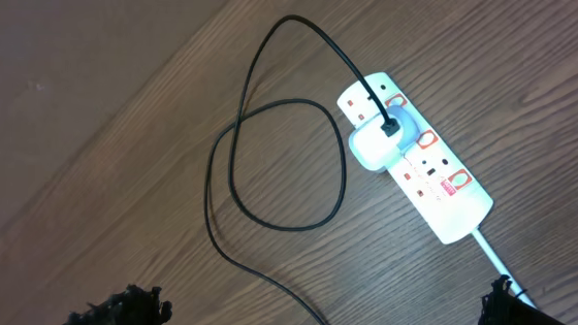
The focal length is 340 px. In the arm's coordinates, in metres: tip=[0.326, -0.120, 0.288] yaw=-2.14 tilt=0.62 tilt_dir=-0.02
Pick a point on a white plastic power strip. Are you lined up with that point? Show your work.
White plastic power strip: pixel (447, 195)
Spot straight below the gripper: (415, 238)
Error right in the picture ≈ 0.035 m
Error up in the picture ≈ 0.046 m
Picture right, in the arm's axes = (cos(yaw), sin(yaw)) = (cos(-2.14), sin(-2.14)) = (-0.539, -0.842)
Picture up, in the arm's axes = (-sin(yaw), cos(yaw)) = (0.842, -0.539)
Move = error right * picture right + error up * picture up = 0.035 * (-0.539, -0.842) + 0.046 * (0.842, -0.539) = (0.020, -0.054) m
Target = tip + move = (0.326, -0.120) + (0.020, -0.054) = (0.346, -0.174) m
Distance to move = sqrt(0.020^2 + (-0.054)^2) = 0.058 m
Lined up (within 0.02 m)? 0.058 >= 0.02, so no
